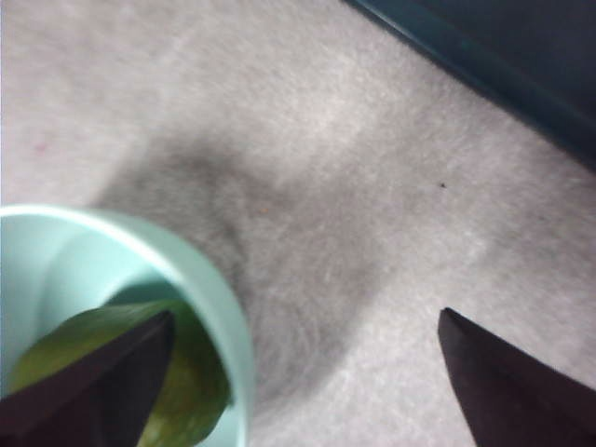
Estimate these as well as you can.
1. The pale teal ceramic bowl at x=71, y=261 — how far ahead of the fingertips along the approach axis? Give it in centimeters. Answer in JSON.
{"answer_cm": 4.5}
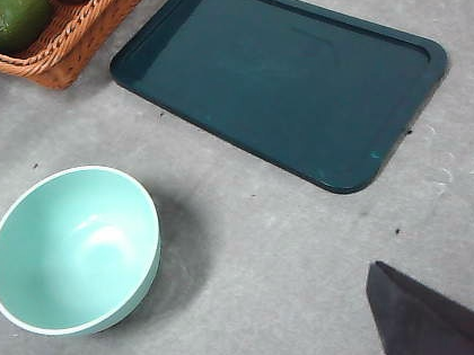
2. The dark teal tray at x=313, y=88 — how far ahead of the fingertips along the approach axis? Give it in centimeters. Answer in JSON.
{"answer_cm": 31.8}
